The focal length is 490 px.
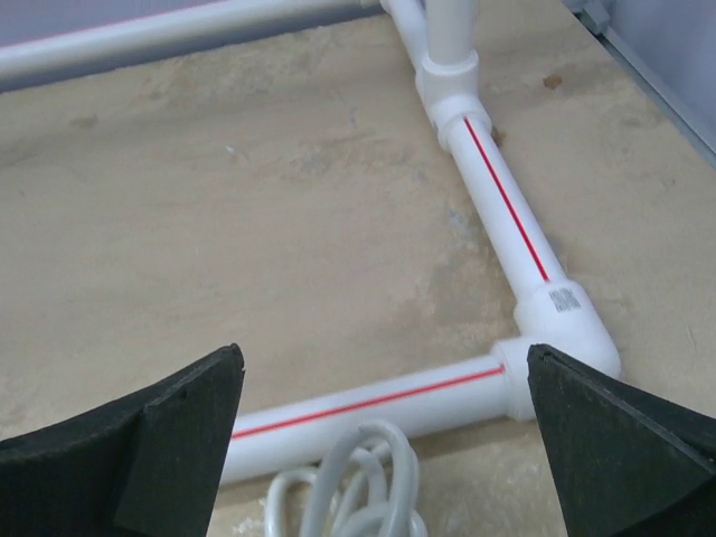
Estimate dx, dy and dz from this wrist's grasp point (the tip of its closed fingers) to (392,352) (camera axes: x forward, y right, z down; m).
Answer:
(0.084, 0.008, 0.012)

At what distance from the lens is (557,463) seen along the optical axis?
0.404 feet

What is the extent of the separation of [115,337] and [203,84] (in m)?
0.23

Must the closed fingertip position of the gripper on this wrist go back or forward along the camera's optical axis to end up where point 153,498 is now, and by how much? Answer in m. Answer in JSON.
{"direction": "back", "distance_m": 0.049}

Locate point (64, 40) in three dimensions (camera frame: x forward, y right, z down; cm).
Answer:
(43.2, -25.0, -19.4)

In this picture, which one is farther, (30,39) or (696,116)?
(30,39)

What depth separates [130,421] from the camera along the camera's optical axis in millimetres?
91

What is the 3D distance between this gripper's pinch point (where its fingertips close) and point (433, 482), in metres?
0.08

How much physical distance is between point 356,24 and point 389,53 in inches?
2.42

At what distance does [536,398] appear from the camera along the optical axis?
14.1cm

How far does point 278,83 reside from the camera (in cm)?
39.0

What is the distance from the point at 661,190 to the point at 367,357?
0.20m

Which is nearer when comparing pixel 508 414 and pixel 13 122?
pixel 508 414

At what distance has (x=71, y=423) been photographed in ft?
0.30

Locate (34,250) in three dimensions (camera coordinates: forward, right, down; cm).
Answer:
(31.2, -19.9, -1.1)

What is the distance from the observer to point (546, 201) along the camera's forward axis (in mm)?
277

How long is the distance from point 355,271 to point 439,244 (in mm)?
49

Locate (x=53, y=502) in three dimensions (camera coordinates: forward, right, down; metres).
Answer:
(0.070, -0.043, 0.033)

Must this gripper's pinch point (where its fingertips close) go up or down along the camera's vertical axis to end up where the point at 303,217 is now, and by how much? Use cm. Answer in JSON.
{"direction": "up", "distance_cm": 5.9}

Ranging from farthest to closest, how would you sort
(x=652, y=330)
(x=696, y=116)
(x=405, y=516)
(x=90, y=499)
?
(x=696, y=116) → (x=652, y=330) → (x=405, y=516) → (x=90, y=499)

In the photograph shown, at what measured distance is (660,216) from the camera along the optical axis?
0.26 m

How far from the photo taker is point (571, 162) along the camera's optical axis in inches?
11.56

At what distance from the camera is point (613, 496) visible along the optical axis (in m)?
0.09

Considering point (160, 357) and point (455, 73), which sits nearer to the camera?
point (160, 357)

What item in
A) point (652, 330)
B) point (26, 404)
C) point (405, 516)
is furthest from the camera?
point (26, 404)

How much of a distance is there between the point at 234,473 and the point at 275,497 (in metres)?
0.02

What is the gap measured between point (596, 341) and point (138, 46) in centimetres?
43.6
